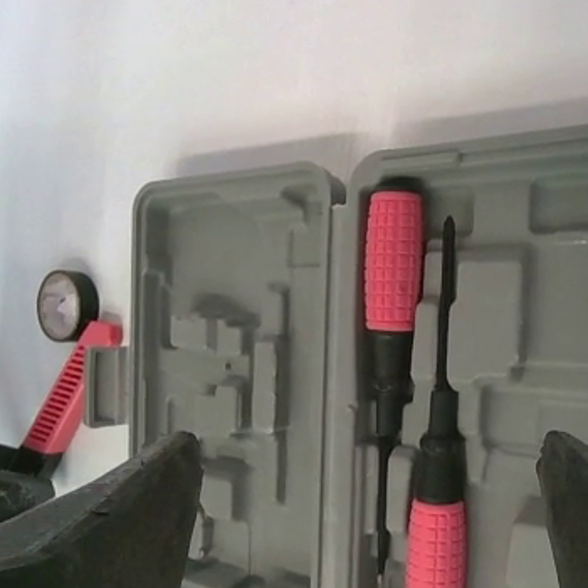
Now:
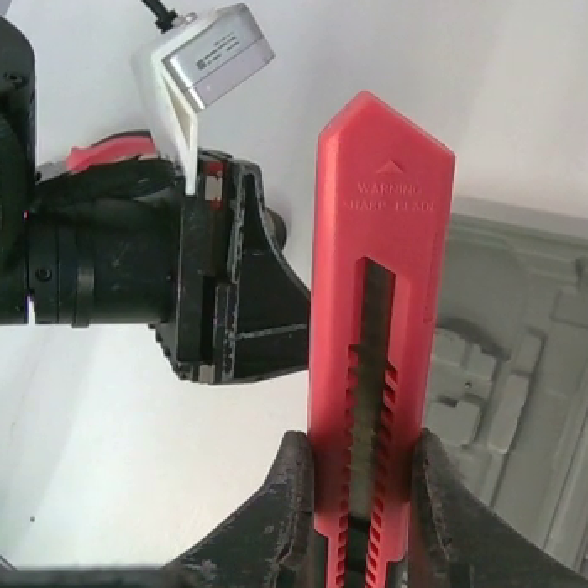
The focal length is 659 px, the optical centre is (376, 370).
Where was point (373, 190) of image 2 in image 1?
moved
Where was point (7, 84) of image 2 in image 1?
moved
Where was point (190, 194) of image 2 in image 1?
out of view
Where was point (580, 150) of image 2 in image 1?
[280, 63]
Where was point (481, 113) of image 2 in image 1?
[184, 58]
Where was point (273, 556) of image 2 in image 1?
on the gripper
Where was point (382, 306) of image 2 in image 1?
moved
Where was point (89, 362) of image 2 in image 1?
out of view
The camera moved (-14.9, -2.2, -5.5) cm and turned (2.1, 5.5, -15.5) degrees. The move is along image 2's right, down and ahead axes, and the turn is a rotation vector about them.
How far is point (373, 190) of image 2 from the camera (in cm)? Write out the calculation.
Match in image 1: it moved, so can't triangulate
Depth: about 10.8 cm
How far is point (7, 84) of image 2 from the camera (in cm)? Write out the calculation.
Match in image 1: it moved, so can't triangulate
Depth: about 19.7 cm
